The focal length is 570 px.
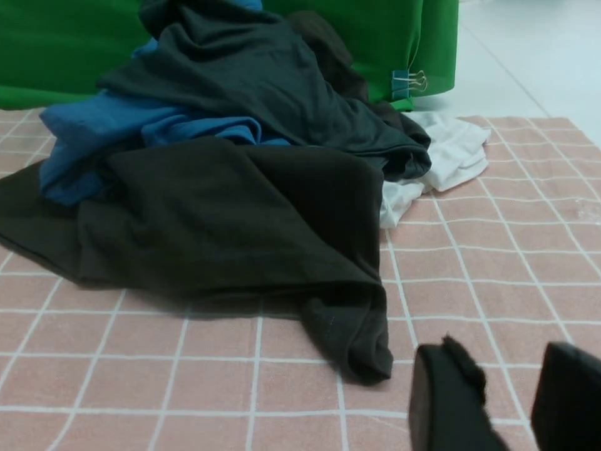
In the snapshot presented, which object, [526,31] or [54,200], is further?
[526,31]

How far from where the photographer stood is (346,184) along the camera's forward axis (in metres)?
0.393

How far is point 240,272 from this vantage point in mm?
370

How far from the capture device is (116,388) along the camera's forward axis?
324 millimetres

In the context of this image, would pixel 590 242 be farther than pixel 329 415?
Yes

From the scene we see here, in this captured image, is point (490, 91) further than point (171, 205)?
Yes

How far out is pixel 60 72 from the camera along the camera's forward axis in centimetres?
66.3

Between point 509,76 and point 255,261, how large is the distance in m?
0.581

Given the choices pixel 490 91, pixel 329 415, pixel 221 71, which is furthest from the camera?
pixel 490 91

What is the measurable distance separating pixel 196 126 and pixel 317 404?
0.226 metres

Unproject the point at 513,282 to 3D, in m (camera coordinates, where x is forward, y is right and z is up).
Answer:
(0.409, 0.152, -0.041)

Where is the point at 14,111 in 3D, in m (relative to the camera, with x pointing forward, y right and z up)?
(0.672, -0.339, 0.136)

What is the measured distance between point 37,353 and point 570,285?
1.178ft

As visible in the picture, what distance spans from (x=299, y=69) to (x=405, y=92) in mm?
219

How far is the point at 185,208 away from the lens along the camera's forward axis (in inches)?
14.93

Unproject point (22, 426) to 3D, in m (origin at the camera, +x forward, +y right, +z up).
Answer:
(0.300, -0.149, -0.108)

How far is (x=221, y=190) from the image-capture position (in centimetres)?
38.7

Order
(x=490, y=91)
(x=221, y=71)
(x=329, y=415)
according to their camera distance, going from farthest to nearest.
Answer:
(x=490, y=91)
(x=221, y=71)
(x=329, y=415)

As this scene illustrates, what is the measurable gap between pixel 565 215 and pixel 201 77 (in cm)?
32.1

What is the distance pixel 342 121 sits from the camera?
1.560 ft

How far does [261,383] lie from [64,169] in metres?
0.261

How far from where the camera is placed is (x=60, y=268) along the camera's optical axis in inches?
16.43

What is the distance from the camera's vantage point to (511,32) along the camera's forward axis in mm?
997
